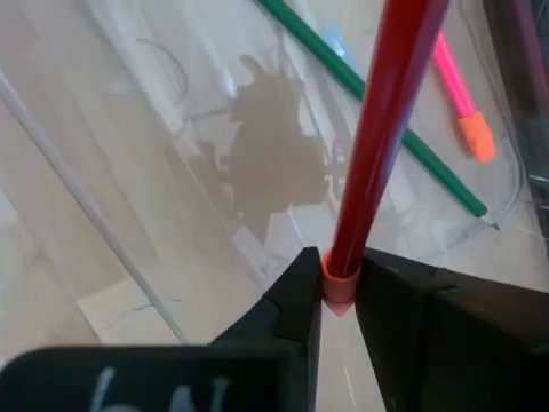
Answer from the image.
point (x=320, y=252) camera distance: 19.4 centimeters
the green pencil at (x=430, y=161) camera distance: 18.0 centimeters
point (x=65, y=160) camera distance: 18.0 centimeters
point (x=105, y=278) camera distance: 19.4 centimeters
